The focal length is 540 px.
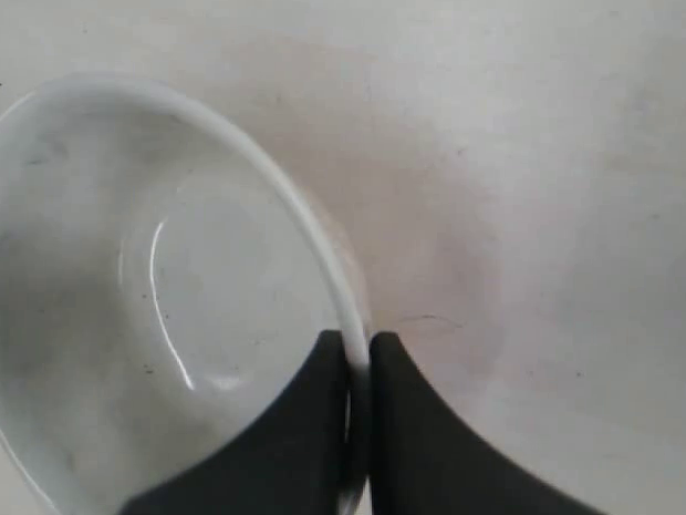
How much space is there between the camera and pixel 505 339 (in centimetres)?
14.7

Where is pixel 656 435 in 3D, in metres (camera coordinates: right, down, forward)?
(0.077, 0.044, 0.137)

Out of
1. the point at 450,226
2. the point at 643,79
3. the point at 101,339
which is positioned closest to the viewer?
the point at 643,79

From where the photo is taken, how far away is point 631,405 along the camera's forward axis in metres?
0.137

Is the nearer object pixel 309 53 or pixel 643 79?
pixel 643 79

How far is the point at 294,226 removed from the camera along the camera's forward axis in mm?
156

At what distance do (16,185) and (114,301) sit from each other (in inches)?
1.78

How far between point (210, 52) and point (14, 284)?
0.086 meters

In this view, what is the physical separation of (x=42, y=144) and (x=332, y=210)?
7.9 centimetres

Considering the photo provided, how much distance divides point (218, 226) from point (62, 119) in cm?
4.9

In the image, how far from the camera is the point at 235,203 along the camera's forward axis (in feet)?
0.521

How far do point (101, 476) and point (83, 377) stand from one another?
0.095 feet

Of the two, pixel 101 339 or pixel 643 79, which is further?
pixel 101 339

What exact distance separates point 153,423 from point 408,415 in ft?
0.370

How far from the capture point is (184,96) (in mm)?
160

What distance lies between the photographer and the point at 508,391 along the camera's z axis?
0.492ft

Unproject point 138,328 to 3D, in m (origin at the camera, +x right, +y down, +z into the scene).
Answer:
(-0.065, 0.022, 0.176)

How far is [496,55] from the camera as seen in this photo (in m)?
0.128

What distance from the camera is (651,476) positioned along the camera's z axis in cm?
14.0

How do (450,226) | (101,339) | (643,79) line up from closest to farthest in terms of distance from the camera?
1. (643,79)
2. (450,226)
3. (101,339)

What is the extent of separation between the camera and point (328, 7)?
0.467 feet

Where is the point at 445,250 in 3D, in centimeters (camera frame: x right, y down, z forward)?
(2.8, -0.2, 14.7)

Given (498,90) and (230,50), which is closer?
(498,90)
